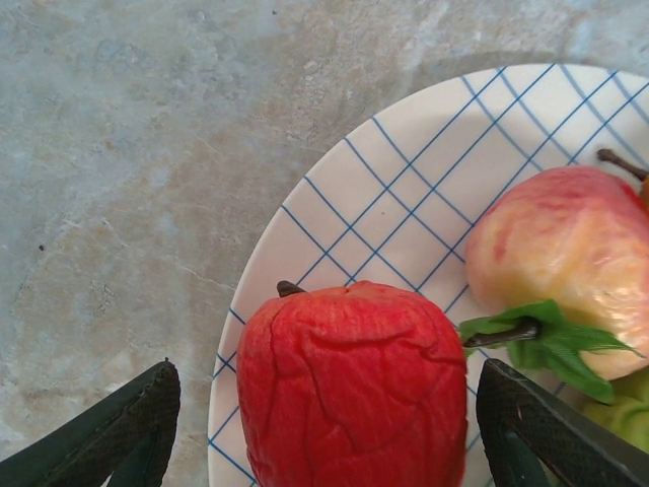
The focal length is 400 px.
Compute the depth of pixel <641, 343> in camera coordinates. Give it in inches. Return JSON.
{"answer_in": 3.8}
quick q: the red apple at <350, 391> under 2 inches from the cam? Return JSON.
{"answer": false}
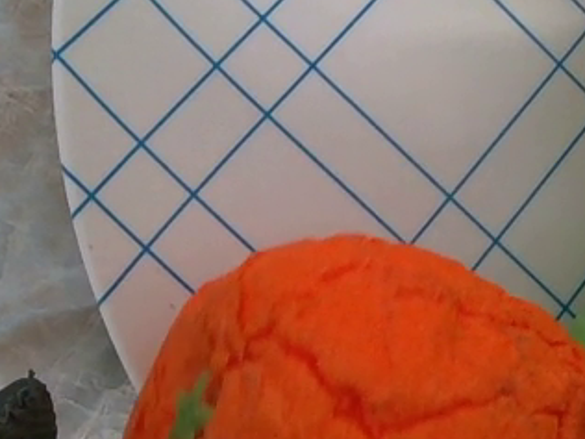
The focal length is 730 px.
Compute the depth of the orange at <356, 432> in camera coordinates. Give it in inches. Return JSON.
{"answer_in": 3.2}
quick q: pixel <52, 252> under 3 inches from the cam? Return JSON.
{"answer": false}
